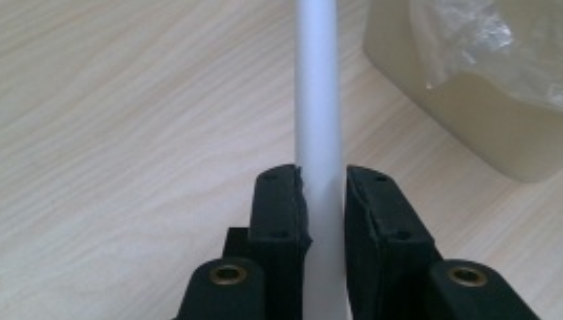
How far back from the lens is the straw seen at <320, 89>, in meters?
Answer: 0.126 m
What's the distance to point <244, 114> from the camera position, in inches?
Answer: 10.3 in
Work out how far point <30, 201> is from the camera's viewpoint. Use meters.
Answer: 0.231 m
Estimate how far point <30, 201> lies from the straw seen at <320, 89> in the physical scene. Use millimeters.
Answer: 178 mm
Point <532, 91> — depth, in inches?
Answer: 7.1 in
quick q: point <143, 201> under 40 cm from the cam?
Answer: Yep
